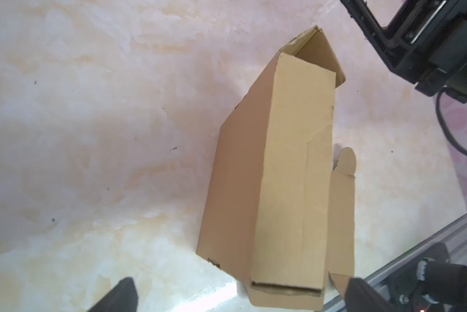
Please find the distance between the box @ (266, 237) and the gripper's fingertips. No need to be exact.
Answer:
4 cm.
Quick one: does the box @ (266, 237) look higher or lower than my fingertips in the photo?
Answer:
Higher.
